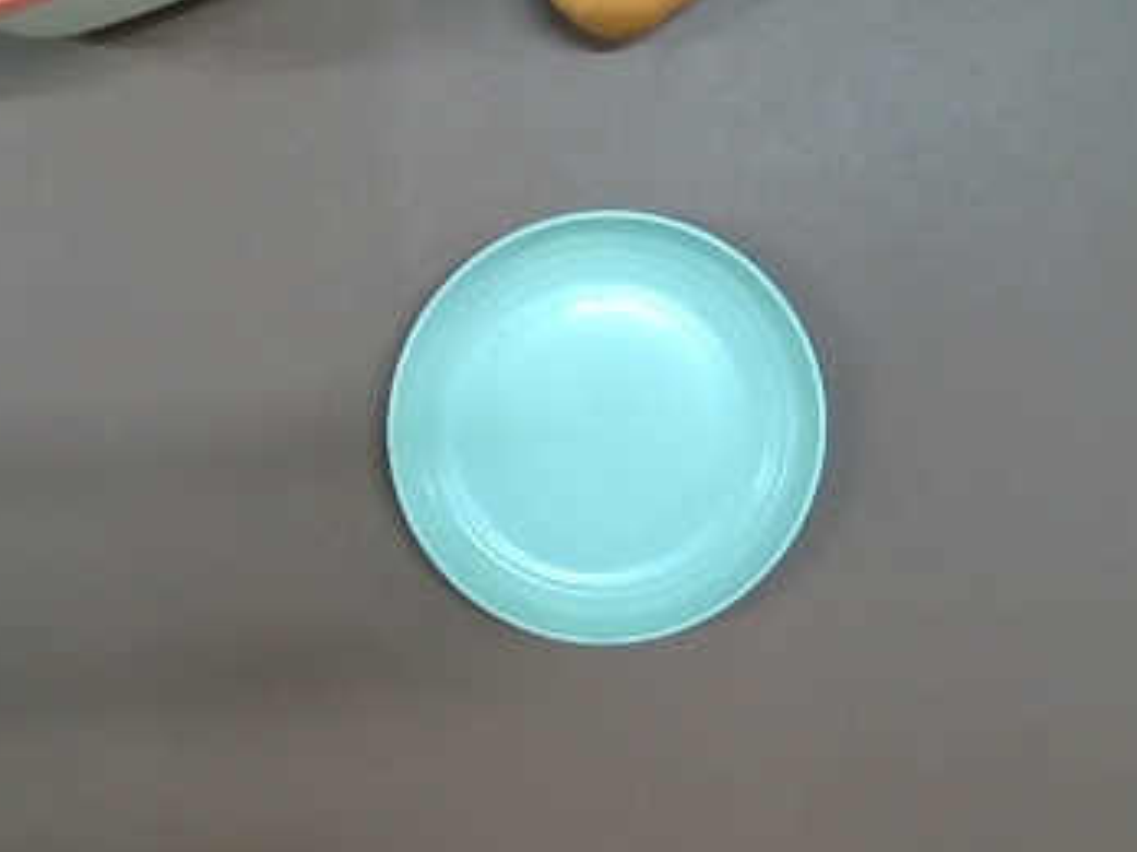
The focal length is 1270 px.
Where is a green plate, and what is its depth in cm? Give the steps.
Position in the image: (604, 427)
Endpoints: (385, 427), (827, 427)
Size in the image = 827 - 385 = 442 px
Actual size: about 20.2 cm
Depth = focal length * actual size / size in the image = 1270 * 20.2 / 442 = 58.0 cm
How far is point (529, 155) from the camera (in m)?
0.570
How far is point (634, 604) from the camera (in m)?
0.600
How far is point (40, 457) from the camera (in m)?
0.614
